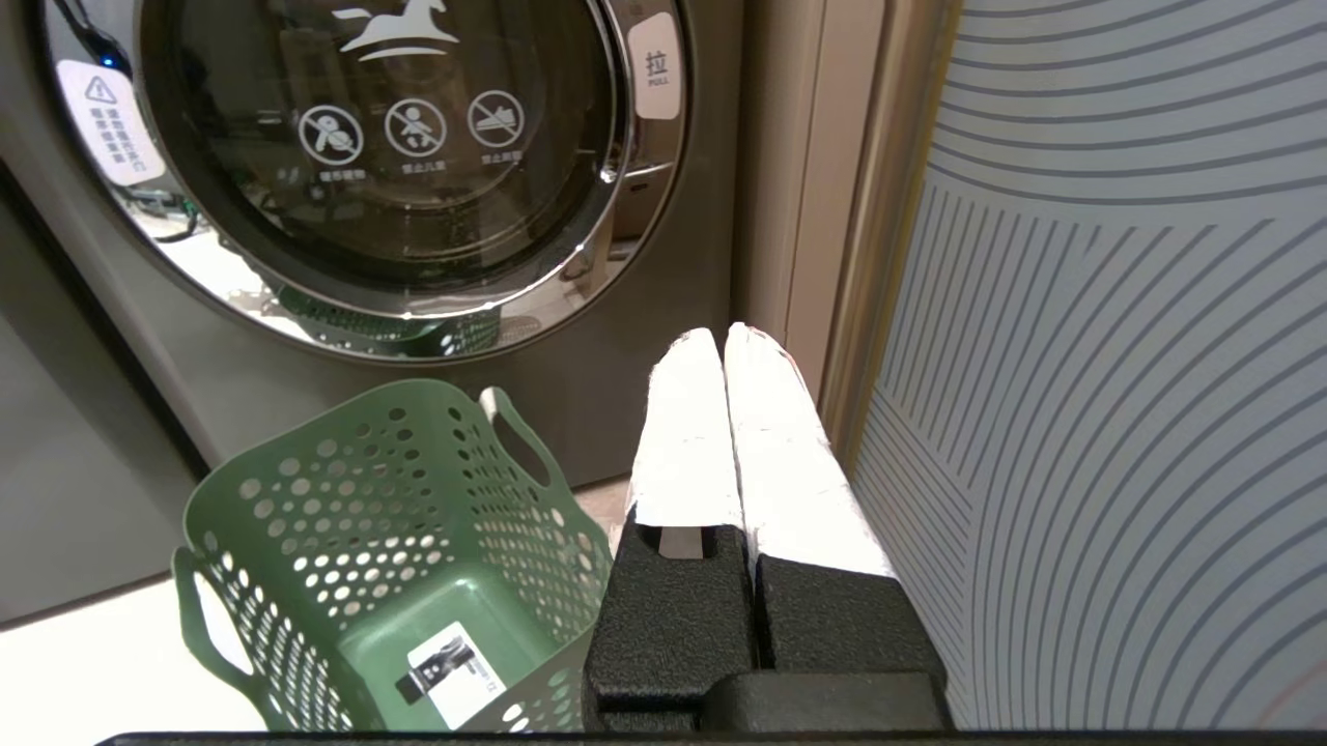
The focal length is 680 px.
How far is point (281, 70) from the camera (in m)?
0.557
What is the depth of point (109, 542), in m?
0.824
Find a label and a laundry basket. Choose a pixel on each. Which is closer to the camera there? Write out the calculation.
Label: pixel (94, 86), depth ~ 52.3 cm
Laundry basket: pixel (402, 566), depth ~ 82.4 cm
Compare the depths: 52.3 < 82.4
Answer: label
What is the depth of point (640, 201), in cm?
71.7
